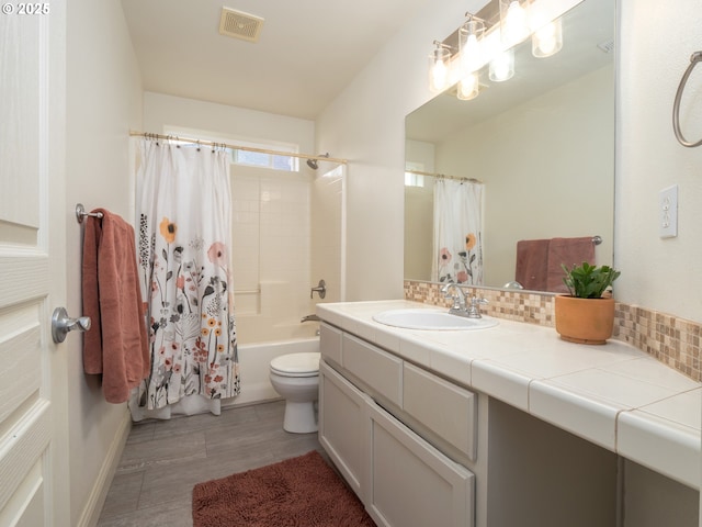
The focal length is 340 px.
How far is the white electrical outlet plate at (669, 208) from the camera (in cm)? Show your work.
Endpoints: (668, 187), (668, 238)
Physical size ≈ 13.4 cm
Size in the image = 238 - 187 = 51 px
Distance from the camera = focal length · physical size / size in the image = 340 · 13.4 / 51 = 89.3 cm
